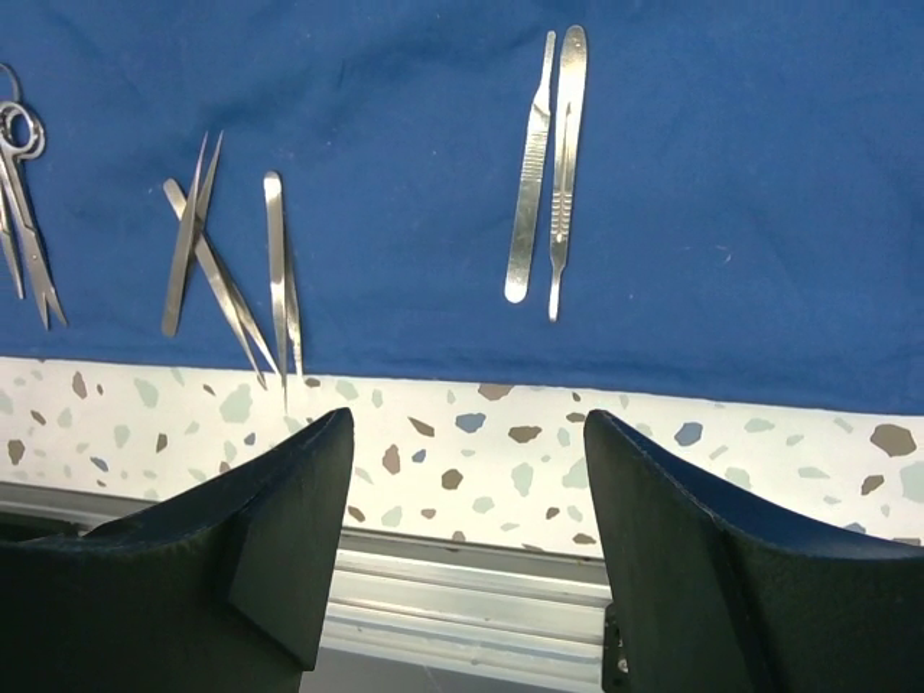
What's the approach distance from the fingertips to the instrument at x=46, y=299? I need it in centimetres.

18.1

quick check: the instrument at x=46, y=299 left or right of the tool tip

left

